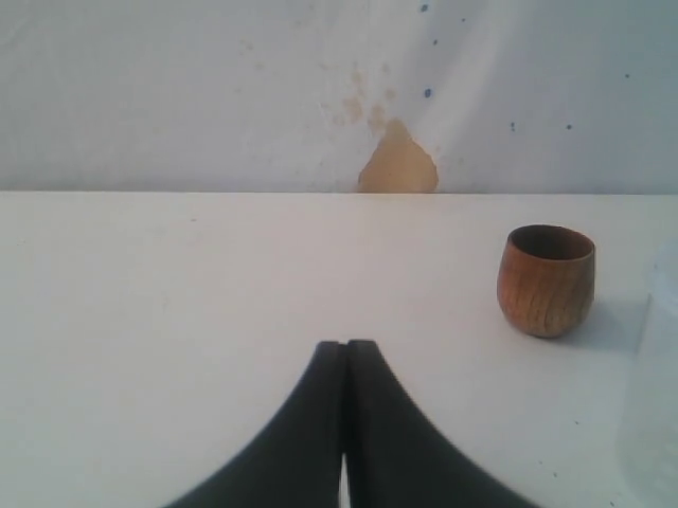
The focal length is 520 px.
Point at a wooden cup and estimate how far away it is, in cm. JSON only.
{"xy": [547, 279], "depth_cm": 34.8}
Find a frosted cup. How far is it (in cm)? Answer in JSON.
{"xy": [650, 402], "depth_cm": 24.5}
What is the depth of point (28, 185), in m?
0.718
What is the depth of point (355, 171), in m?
0.668
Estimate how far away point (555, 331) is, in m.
0.368
